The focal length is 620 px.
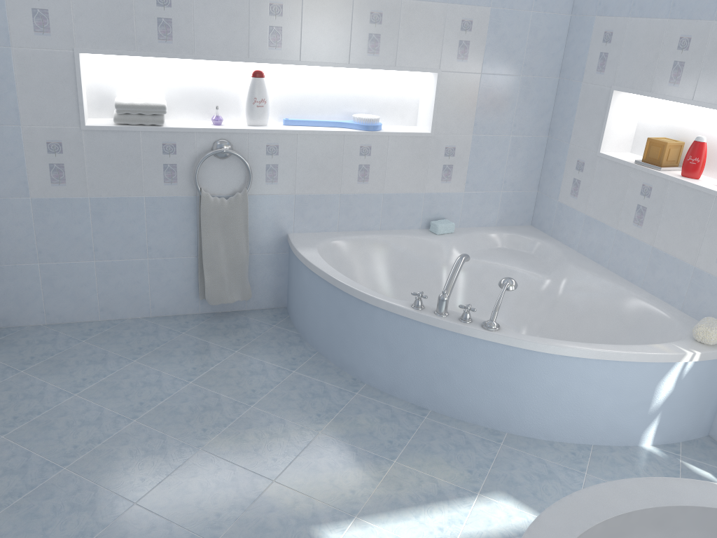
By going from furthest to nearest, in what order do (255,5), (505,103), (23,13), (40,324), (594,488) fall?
(505,103) → (40,324) → (255,5) → (23,13) → (594,488)

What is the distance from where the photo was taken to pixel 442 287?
347 centimetres

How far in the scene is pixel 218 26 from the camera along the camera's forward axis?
2883 mm

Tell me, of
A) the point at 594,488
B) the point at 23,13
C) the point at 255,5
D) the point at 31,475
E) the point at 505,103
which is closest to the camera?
the point at 594,488

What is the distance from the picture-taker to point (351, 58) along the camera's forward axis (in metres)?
3.13

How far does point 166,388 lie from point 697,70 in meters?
2.68

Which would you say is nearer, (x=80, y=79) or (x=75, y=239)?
(x=80, y=79)

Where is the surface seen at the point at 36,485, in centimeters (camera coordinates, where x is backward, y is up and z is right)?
(-213, -74, -110)

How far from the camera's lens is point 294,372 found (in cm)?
292

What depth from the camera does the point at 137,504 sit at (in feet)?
6.84

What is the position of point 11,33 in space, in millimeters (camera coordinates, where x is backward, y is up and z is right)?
(-2639, 999, -1475)

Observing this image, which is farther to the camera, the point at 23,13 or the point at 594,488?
the point at 23,13

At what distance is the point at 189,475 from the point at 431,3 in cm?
249

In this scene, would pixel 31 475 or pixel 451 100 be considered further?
pixel 451 100

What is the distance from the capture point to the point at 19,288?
3.05 metres

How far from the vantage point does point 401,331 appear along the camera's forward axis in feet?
8.78

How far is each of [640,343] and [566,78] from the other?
1.55m

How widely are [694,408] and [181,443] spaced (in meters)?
2.10

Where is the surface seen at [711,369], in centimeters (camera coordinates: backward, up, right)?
(-253, -41, 143)

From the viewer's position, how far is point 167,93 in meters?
3.10

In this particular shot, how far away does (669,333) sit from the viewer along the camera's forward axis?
273 centimetres

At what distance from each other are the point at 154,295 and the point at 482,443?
1840mm

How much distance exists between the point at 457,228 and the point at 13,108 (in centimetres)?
237
